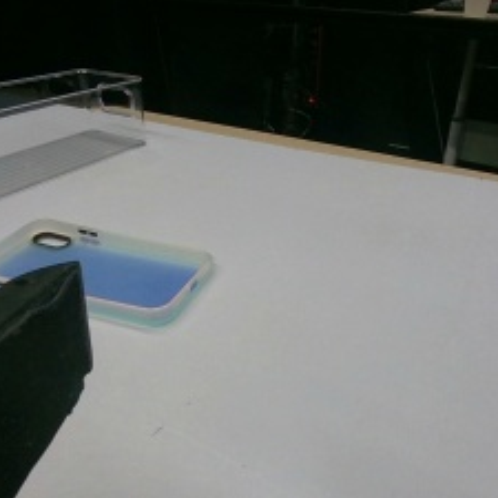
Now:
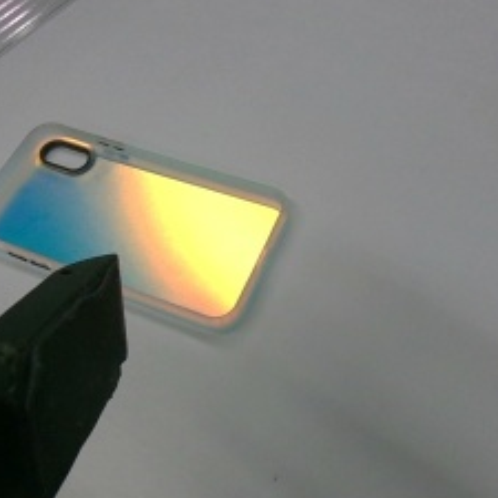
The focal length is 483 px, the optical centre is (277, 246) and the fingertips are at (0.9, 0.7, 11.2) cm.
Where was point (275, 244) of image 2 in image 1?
[201, 279]
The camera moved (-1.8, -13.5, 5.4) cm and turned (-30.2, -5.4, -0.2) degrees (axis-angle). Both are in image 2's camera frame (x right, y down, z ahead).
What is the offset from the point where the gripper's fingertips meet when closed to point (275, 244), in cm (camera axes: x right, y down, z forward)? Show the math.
In image 1: (201, 279)
Lens distortion: small
Corrected for the turn = (201, 279) rotated by (30.2, 5.4, 0.2) degrees = (243, 8)
Shift in y = 8 - 244 = -236 px
Pixels from centre = 8 - 246 = -238 px
Depth = (focal length · move down - pixels from centre · move ahead) / shift = (483 · (-13.5) - (-238) · 5.4) / (-236) = (-6520.5 - (-1285.2)) / (-236) = -5235.3 / (-236) = 22.2 cm
Right of the camera = (x - centre x) · depth / focal length = (275 - 277) · 22.2 / 483 = -0.1 cm
Down from the camera = (y - centre y) · depth / focal length = (244 - 246) · 22.2 / 483 = -0.1 cm
From the fingertips = (right, down, depth) - fingertips = (-0.1, -0.1, 22.2) - (0.9, 0.7, 11.2) = (-1.0, -0.8, 11.0) cm
Would closing now pinch that exact spot? no
